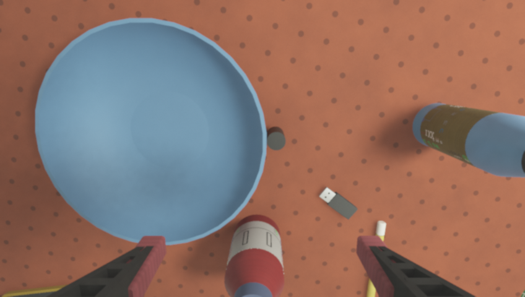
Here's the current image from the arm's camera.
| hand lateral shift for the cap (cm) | 1.3 right |
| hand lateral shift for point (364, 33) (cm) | 9.4 right |
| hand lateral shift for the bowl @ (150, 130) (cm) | 10.8 left |
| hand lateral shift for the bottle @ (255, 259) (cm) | 0.5 left |
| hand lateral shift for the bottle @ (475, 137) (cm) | 14.7 right |
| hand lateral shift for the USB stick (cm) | 7.8 right |
